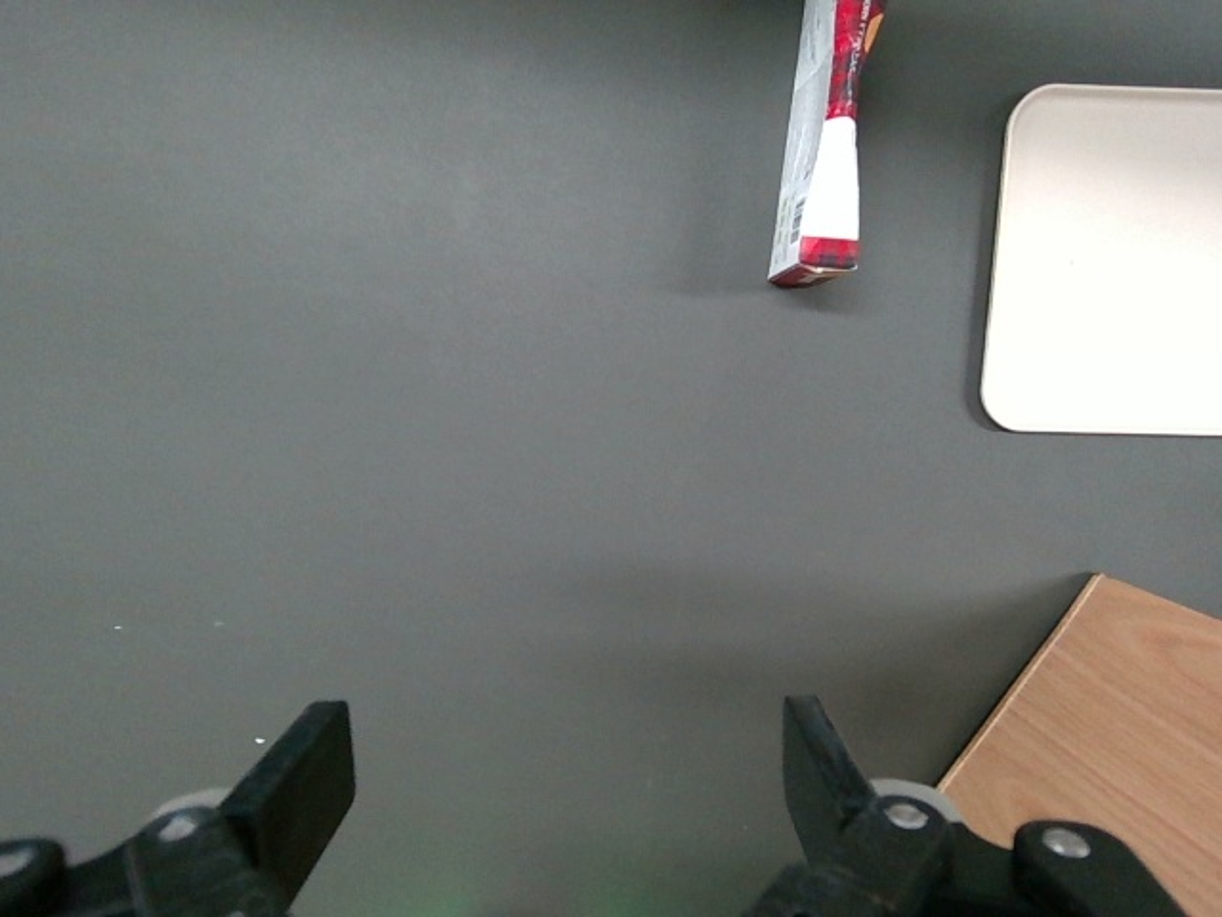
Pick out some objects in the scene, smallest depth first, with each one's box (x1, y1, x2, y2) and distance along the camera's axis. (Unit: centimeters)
1. red and white box: [769, 0, 886, 287], 48.5 cm
2. brown wooden board: [939, 575, 1222, 917], 51.2 cm
3. white tray: [981, 84, 1222, 436], 58.8 cm

